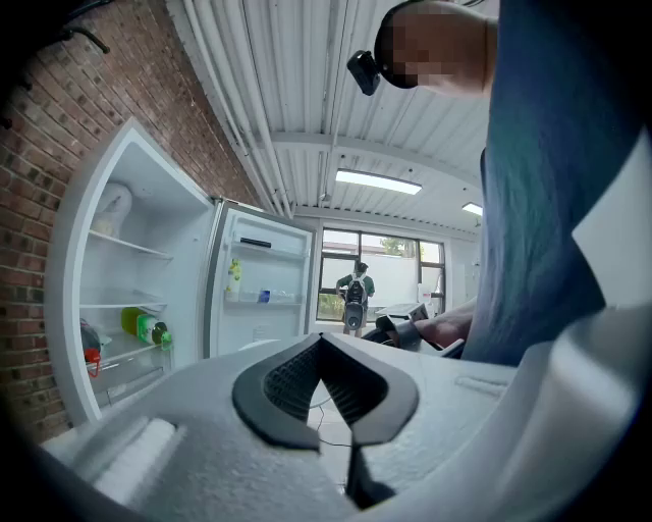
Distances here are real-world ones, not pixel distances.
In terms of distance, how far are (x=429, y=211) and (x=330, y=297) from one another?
2.931m

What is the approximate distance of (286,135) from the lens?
1.489m

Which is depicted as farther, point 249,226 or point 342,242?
point 342,242

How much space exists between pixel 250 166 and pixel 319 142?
893 mm

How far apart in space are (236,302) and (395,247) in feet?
12.126

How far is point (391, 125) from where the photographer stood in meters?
1.335

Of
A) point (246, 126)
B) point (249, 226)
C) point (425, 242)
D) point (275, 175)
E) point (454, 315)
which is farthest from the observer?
point (425, 242)

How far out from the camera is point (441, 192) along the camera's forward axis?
7.542ft

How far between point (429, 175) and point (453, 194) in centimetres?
82.2

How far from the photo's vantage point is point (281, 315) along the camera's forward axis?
659 millimetres

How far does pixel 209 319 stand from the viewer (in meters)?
0.480

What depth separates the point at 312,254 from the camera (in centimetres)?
78.3

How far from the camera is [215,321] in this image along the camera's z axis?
49.0 cm

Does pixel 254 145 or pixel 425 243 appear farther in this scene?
pixel 425 243

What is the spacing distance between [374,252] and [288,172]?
97.26 inches

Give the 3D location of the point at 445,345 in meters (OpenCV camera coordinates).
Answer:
(0.162, 0.115, 0.160)

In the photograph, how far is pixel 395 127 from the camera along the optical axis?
4.375ft

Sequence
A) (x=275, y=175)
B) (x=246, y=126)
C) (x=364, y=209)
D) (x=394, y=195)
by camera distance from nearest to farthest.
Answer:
(x=246, y=126) → (x=275, y=175) → (x=394, y=195) → (x=364, y=209)

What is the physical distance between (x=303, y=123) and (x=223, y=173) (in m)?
1.049

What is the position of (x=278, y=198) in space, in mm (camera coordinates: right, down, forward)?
(-837, -1113, 2609)

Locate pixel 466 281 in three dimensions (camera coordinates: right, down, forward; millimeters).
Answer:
(3893, 611, 3350)

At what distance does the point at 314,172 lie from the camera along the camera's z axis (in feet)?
7.370

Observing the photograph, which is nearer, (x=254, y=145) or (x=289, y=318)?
(x=289, y=318)
